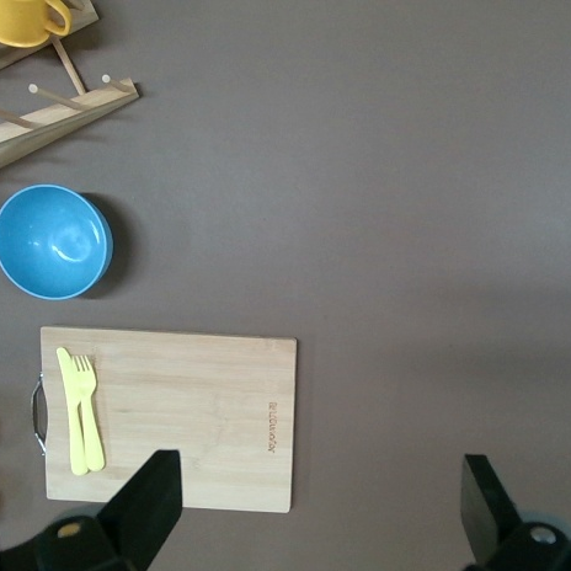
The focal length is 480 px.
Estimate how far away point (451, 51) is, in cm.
58.0
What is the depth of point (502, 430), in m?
0.639
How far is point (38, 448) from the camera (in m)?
0.641
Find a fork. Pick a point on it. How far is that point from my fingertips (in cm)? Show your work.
Where the fingertips would meet: pixel (322, 480), depth ~ 16.4 cm
Fork: pixel (84, 372), depth ~ 61.3 cm
Ahead = object depth - fingertip depth = 61.3 - 16.4 = 44.9 cm
Right of the fingertips ~ -33.6 cm
Down from the fingertips ~ 3.0 cm
Straight-line distance = sqrt(ahead**2 + right**2 + down**2) = sqrt(44.9**2 + (-33.6)**2 + 3.0**2) = 56.2 cm
